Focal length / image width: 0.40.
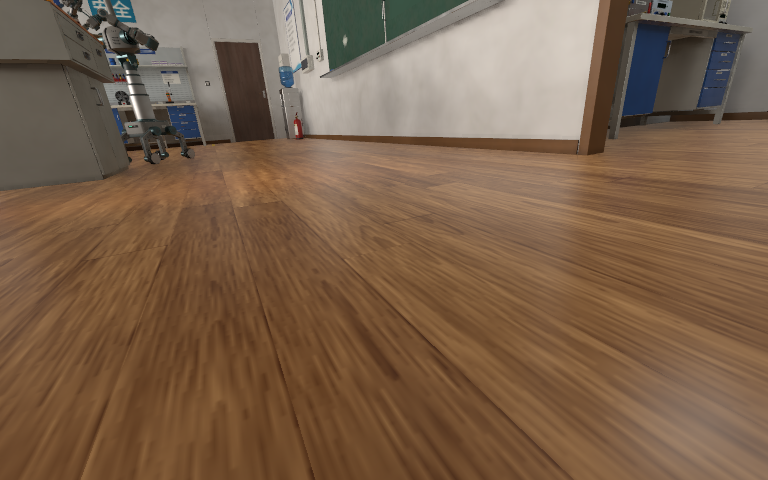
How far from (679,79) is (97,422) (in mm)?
4427

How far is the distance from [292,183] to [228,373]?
127.2 cm

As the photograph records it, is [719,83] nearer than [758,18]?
Yes

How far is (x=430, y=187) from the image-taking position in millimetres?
1235

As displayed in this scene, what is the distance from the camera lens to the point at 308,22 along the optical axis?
17.368 feet

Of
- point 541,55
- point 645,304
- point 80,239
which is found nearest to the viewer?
point 645,304

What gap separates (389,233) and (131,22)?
8.28 m

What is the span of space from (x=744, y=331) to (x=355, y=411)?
0.45 m

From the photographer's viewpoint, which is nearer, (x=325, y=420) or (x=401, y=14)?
(x=325, y=420)

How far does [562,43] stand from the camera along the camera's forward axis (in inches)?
69.60

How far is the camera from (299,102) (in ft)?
21.47

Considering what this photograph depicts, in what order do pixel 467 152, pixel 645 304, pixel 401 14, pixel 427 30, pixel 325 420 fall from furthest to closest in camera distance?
pixel 401 14 → pixel 427 30 → pixel 467 152 → pixel 645 304 → pixel 325 420

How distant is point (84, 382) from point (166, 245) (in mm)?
496

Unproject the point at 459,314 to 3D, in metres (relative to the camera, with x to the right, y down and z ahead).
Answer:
(0.102, 0.101, 0.436)

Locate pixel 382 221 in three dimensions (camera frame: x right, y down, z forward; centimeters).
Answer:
(-0.4, -5.0, 86.0)

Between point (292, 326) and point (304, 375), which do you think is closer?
point (304, 375)

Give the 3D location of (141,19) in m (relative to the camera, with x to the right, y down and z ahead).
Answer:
(-4.652, -4.230, 6.158)

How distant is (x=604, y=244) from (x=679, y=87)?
368.1cm

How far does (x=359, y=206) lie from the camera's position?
1.03 metres

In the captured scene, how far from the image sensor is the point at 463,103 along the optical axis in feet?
8.33

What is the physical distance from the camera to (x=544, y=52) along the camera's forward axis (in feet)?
6.13

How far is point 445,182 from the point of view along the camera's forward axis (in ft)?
4.29

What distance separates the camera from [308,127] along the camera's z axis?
6.64 meters
